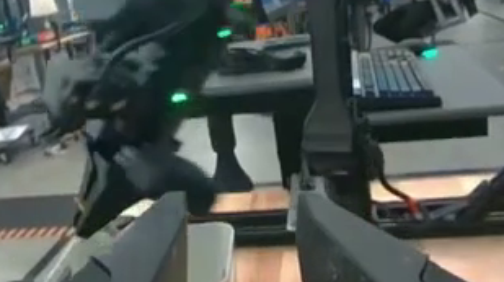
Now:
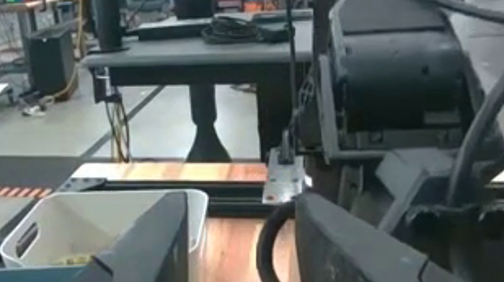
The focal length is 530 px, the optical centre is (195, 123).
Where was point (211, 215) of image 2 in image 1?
[238, 246]
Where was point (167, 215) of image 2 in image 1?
on the gripper
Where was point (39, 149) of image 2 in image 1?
[63, 187]
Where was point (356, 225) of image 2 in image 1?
on the gripper
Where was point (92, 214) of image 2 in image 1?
hidden
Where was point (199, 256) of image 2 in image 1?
out of view
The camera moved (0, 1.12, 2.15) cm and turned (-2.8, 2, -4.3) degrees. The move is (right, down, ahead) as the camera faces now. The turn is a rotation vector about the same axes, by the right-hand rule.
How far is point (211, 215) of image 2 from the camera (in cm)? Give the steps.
Match in image 1: (238, 246)
Lens distortion: small
Corrected for the turn = (238, 246) rotated by (2.8, -2, 4.3) degrees = (211, 221)
Parallax in y = 221 - 215 = 6 px, too small to triangulate
Depth ≈ 69.6 cm
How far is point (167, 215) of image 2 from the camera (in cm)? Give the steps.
Match in image 1: it moves with the camera, so can't triangulate
Depth ≈ 9.2 cm
